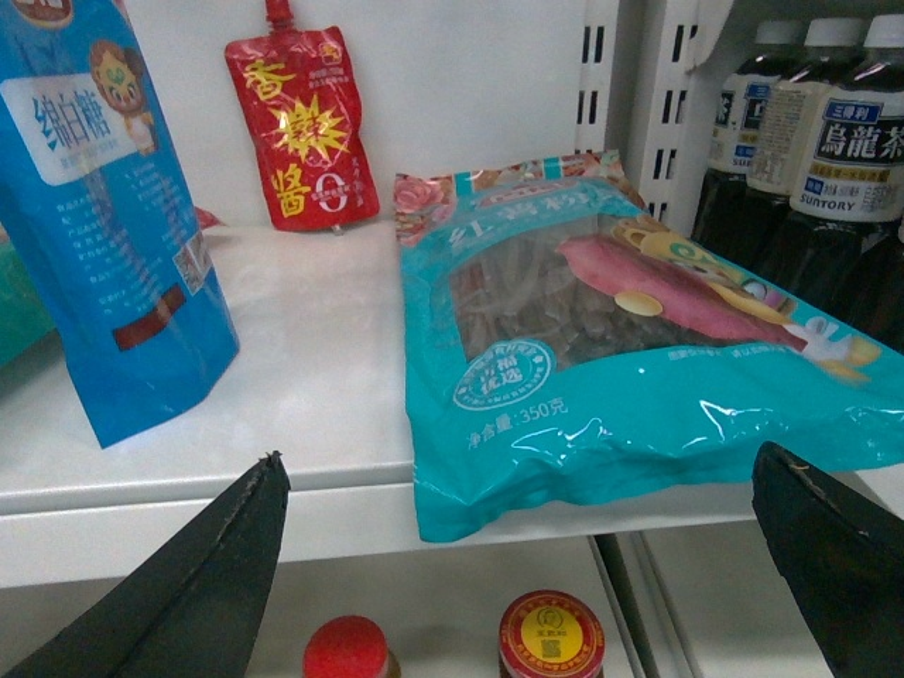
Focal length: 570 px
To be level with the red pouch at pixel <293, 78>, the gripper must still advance 41.5 cm.
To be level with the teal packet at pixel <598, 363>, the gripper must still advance 11.3 cm.
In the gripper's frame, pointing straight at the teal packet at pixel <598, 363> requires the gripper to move down.
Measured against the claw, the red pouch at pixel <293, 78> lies left.
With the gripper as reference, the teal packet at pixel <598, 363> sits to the right.
